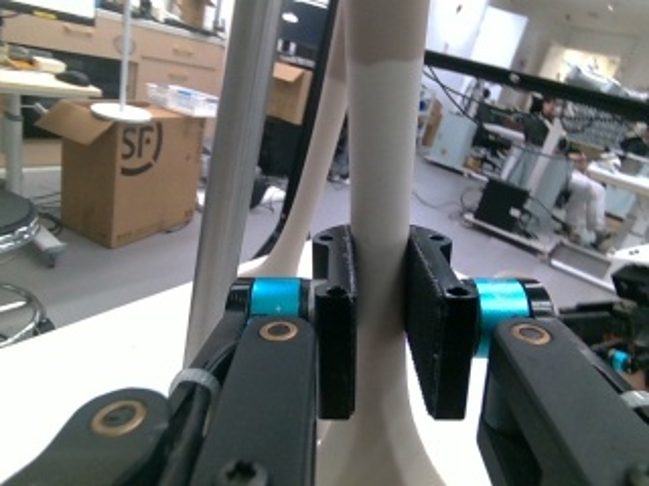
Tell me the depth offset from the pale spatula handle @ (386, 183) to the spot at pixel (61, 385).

26.0 centimeters

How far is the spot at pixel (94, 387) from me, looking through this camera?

35.3 centimeters

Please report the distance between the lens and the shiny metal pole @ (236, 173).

17.9 centimeters

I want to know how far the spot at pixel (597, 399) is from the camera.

5.4 centimeters

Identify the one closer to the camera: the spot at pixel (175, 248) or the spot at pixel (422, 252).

The spot at pixel (422, 252)

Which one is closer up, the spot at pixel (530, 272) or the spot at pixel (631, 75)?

The spot at pixel (530, 272)

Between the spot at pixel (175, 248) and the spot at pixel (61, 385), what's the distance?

169.4 centimeters

